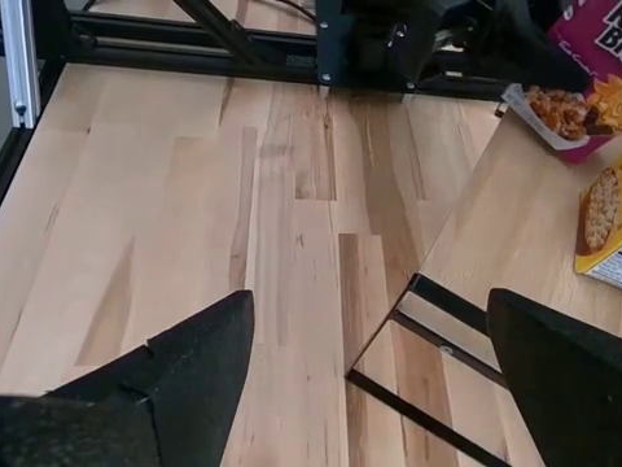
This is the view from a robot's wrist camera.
Operator: I'd like to know the distance between point (0, 306) and point (112, 82). Answer in inches. No need to be exact. Don't use digits.
Robot: Eleven inches.
Operator: Depth reading at point (357, 165), in inches? No need to be exact. Don't use digits.
Robot: Nineteen inches.
Operator: In terms of distance from the camera, does point (112, 82) exceed point (552, 110)?
Robot: Yes.
Operator: Depth of point (272, 270) from the viewer, in inches? No need to be exact. Don't use digits.
Robot: Sixteen inches.
Operator: Quick one: depth of point (0, 306), in inches? No need to be exact. Don't use digits.
Robot: Fourteen inches.
Operator: So which is further, point (403, 370) or point (550, 215)?
Robot: Point (403, 370).
Operator: How much is the distance from point (272, 270) to point (550, 215), in inches? No need to be exact. Don't use digits.
Robot: Nine inches.
